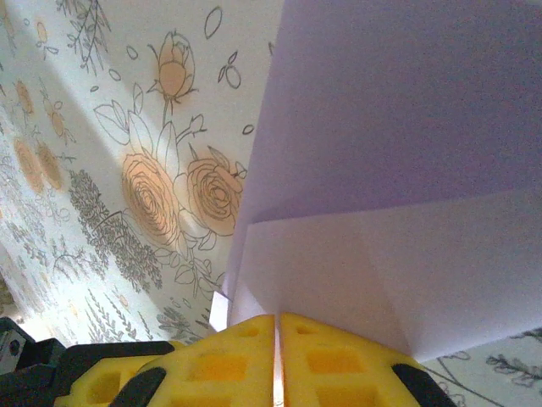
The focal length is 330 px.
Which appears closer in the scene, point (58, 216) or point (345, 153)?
point (345, 153)

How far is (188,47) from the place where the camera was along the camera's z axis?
9.0cm

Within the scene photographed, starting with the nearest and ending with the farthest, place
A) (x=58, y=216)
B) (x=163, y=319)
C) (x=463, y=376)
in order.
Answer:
1. (x=463, y=376)
2. (x=163, y=319)
3. (x=58, y=216)

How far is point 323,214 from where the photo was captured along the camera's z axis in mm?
77

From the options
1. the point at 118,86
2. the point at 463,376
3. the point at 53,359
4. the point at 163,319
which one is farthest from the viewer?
the point at 163,319

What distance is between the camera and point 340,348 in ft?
0.231

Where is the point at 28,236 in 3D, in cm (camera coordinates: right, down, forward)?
(-22.3, 3.1, 29.8)

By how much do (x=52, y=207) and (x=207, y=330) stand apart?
15.3 cm

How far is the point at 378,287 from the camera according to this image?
72 mm

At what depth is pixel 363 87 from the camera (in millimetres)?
63

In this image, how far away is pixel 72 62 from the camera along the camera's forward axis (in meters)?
0.134

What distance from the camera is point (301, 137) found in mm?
75

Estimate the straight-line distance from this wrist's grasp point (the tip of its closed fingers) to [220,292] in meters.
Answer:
0.036

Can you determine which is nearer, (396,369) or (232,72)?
(396,369)

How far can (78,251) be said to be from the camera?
0.710ft

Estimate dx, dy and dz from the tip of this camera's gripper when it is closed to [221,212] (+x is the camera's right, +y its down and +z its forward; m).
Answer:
(-0.018, -0.033, 0.012)

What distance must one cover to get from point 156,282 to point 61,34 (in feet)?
0.369

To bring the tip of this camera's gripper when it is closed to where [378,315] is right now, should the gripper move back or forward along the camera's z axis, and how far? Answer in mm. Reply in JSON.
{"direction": "back", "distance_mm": 19}

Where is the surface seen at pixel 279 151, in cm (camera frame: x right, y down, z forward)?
(0.2, -1.3, 8.1)

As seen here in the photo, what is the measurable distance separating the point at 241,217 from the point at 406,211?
5.0 centimetres

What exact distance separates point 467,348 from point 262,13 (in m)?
0.083

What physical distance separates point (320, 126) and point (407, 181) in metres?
0.022

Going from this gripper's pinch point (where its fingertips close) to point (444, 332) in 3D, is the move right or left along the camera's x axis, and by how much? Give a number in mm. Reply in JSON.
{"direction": "right", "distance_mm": 34}

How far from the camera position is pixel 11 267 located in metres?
0.419

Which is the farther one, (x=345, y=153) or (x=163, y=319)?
(x=163, y=319)

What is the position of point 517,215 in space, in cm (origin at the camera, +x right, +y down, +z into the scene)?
(4.0, 0.2, 5.4)

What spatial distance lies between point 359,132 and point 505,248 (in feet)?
0.108
